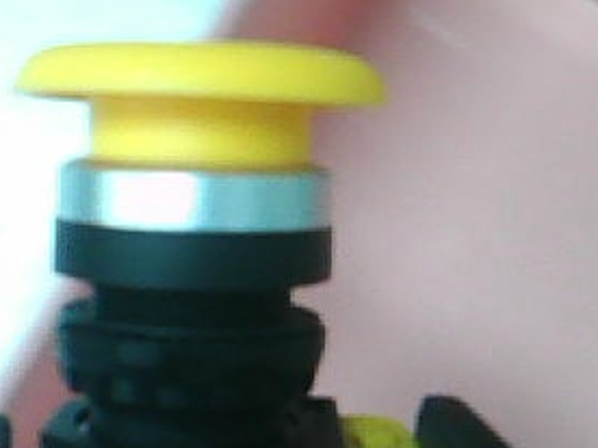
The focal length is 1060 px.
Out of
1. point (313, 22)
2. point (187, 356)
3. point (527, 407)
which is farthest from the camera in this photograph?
point (527, 407)

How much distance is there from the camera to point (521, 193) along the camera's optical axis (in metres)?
0.307

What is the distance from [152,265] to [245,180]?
11 mm

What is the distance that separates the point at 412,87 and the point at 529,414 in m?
0.096

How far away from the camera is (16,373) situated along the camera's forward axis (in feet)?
0.645

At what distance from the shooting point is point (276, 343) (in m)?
0.096

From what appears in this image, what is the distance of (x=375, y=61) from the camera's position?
0.312 metres

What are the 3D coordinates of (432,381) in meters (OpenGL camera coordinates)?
(0.036, -0.043, -0.298)

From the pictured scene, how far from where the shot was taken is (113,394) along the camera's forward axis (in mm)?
93

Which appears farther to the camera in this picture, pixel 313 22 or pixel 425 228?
pixel 425 228

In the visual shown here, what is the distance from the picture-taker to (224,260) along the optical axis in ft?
0.308

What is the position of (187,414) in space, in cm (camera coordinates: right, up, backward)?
(-1.0, -1.7, -9.4)

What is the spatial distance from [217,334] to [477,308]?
215mm

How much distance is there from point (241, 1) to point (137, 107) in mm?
120

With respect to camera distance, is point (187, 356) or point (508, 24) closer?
point (187, 356)

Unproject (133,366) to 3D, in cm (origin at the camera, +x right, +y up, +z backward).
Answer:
(-1.4, -1.2, -9.2)

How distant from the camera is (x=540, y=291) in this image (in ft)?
0.995

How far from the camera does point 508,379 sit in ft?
0.980

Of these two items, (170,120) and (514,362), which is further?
(514,362)

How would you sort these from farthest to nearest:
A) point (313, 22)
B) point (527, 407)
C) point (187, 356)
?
point (527, 407) → point (313, 22) → point (187, 356)

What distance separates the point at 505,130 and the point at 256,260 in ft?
0.740

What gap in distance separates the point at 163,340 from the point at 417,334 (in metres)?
0.212

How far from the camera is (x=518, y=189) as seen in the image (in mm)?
307
